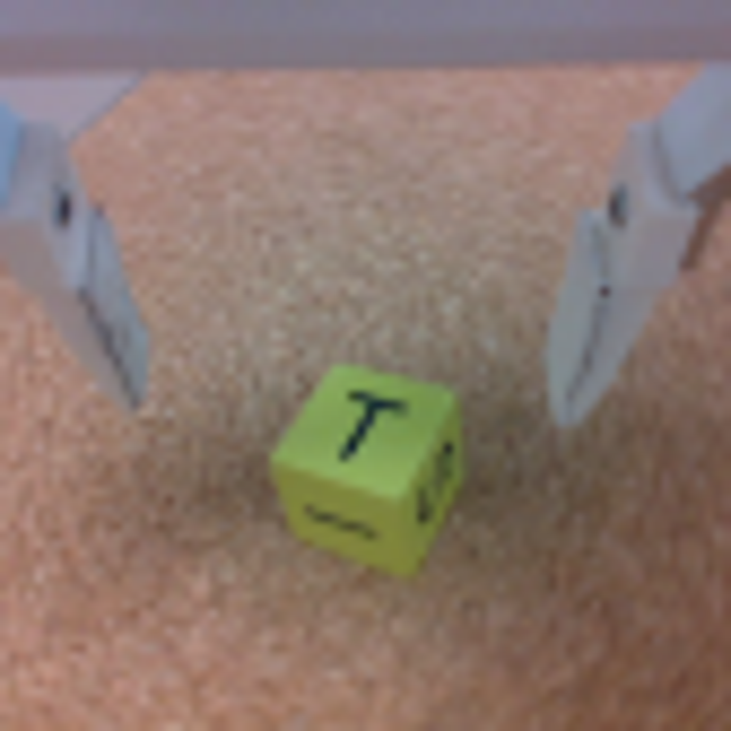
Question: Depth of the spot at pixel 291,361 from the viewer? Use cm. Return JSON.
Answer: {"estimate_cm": 28.5}

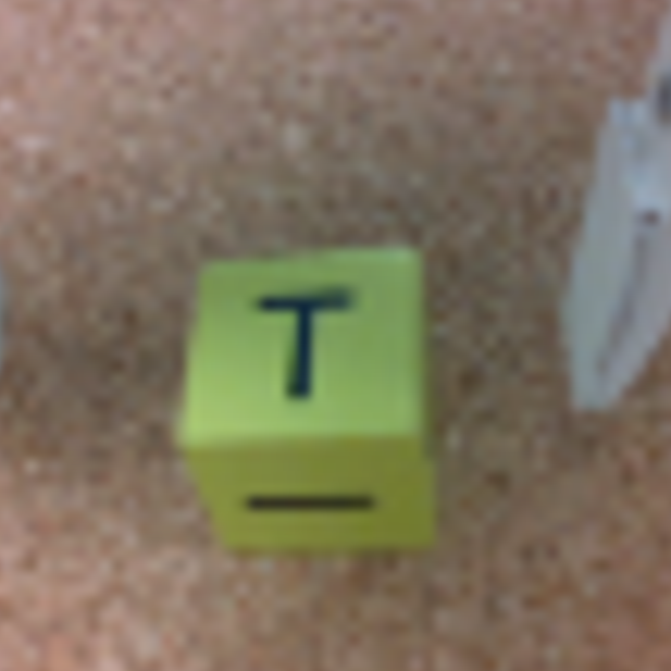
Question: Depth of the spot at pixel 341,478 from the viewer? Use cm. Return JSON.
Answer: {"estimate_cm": 19.2}

